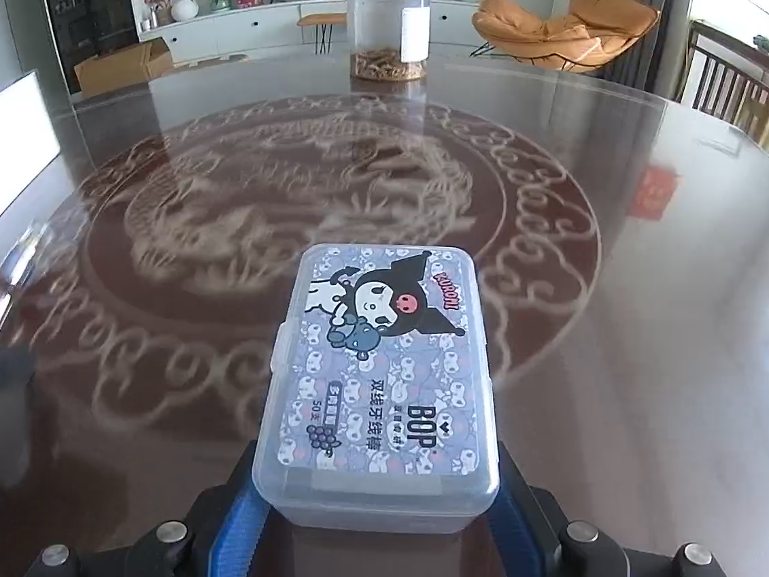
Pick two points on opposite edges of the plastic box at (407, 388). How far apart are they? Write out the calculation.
Real size ≈ 5.4 cm
Edges: (270, 384), (491, 391)
Apparent size = √((491 − 270)² + (391 − 384)²) = 221 px
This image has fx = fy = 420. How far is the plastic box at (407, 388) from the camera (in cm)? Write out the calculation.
Depth = focal length × real size / apparent size = 420 × 5.4 / 221 = 10.3 cm
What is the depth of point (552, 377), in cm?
14.7
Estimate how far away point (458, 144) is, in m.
0.266
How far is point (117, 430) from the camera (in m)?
0.134
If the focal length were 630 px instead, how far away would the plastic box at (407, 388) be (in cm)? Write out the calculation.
Depth = focal length × real size / apparent size = 630 × 5.4 / 221 = 15.4 cm
